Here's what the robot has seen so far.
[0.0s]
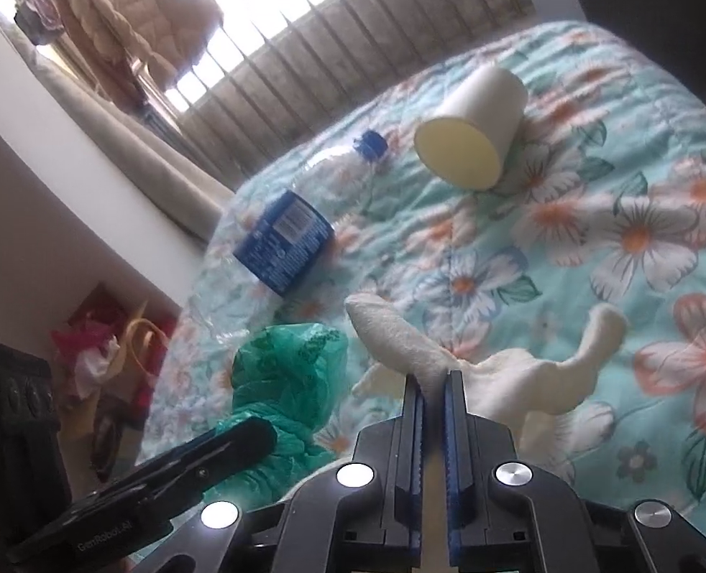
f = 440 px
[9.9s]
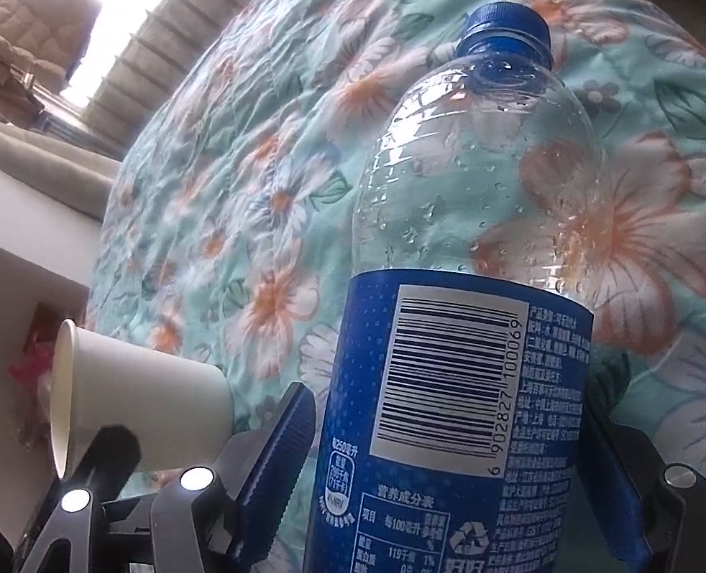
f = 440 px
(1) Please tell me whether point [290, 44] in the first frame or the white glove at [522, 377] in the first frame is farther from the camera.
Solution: Point [290, 44] in the first frame.
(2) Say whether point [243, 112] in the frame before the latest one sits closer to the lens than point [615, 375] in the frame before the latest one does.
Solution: No.
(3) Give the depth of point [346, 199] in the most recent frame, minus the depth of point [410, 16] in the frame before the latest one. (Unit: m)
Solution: -1.82 metres.
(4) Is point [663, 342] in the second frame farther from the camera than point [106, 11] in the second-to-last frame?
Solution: No.
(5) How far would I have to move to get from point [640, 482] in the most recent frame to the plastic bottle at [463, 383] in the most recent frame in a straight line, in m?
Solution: Roughly 0.04 metres.
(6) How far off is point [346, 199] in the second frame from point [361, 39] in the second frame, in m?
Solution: Roughly 0.13 metres.
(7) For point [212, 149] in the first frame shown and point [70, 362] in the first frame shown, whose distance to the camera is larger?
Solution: Point [212, 149] in the first frame shown.
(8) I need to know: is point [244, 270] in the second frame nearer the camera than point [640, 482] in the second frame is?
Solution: No.
